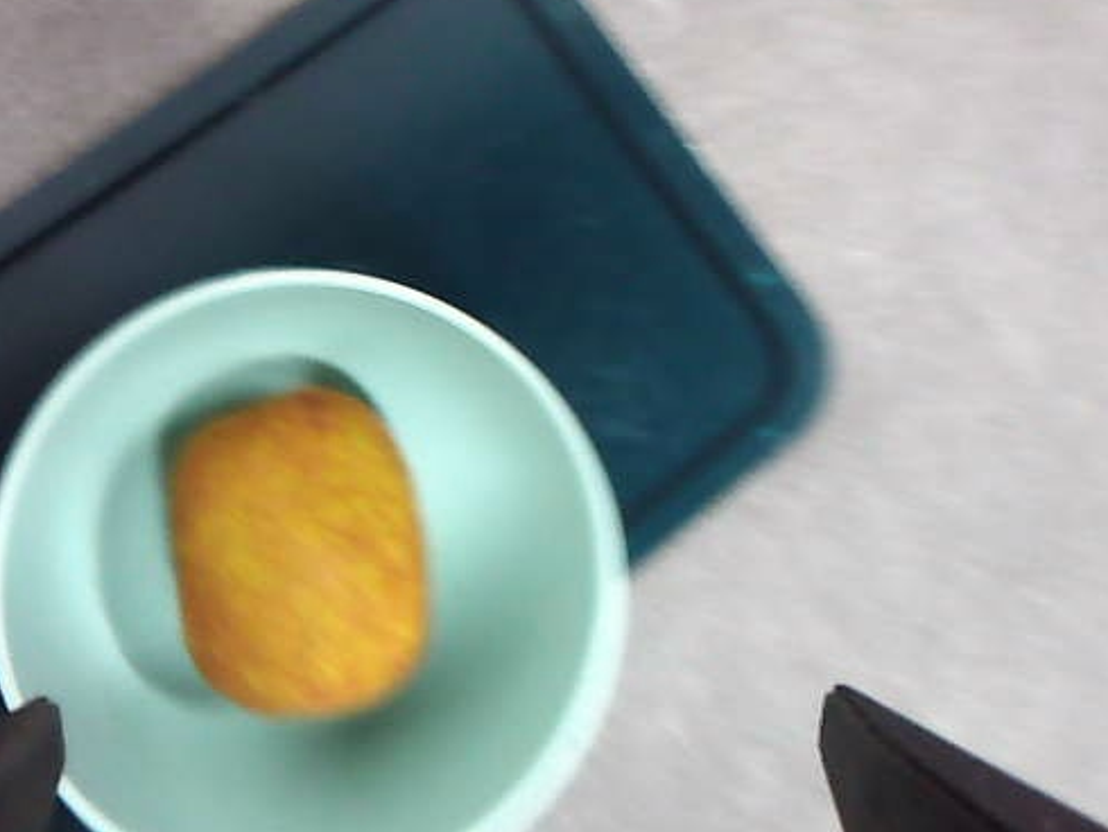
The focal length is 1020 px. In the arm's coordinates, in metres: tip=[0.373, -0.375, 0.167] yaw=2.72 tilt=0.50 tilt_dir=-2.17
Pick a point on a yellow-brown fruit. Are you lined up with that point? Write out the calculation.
Yellow-brown fruit: pixel (299, 548)
Going straight down, the gripper lands at: (410, 674)
Gap right in the image ≈ -0.023 m
Gap up in the image ≈ 0.026 m
Image right, in the arm's axes = (cos(yaw), sin(yaw)) = (cos(2.72), sin(2.72)) = (-0.912, 0.409)
Image up, in the arm's axes = (-sin(yaw), cos(yaw)) = (-0.409, -0.912)
Move = gap right × image right + gap up × image up = -0.023 × (-0.912, 0.409) + 0.026 × (-0.409, -0.912) = (0.010, -0.033) m
New position = tip + move = (0.373, -0.375) + (0.010, -0.033) = (0.383, -0.408) m
Length of the move = √(0.010² + (-0.033)²) = 0.034 m
Lined up (within 0.02 m)? 0.034 ≥ 0.02, so no
